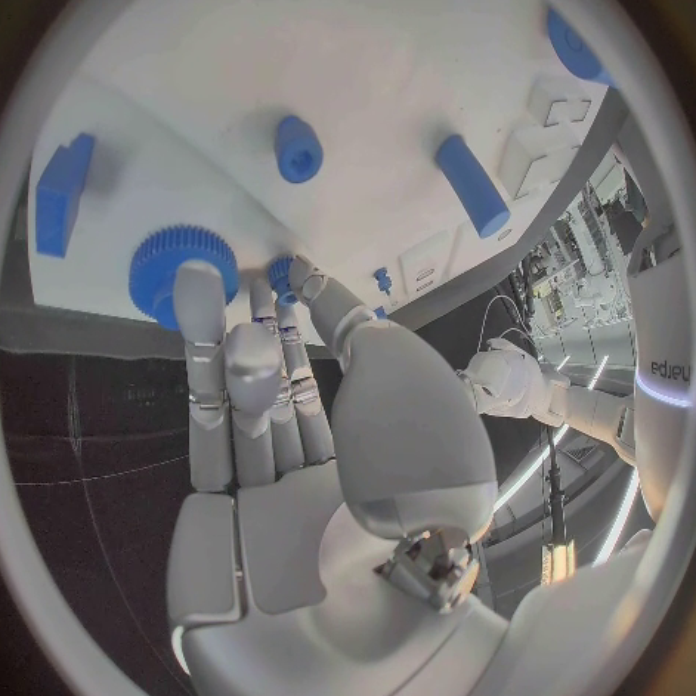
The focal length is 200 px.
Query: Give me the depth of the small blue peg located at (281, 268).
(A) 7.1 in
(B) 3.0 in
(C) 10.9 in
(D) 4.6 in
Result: (D)
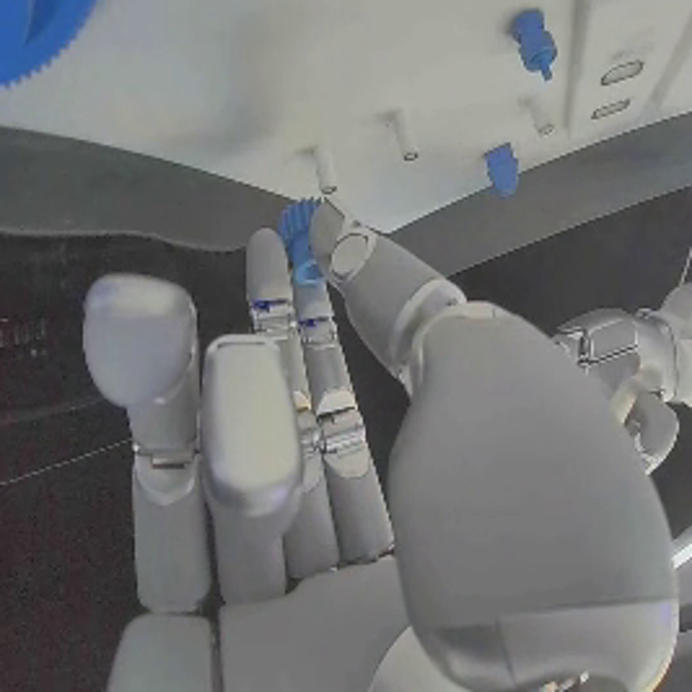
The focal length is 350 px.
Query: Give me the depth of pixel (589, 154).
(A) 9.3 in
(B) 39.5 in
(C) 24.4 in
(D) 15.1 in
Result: (A)
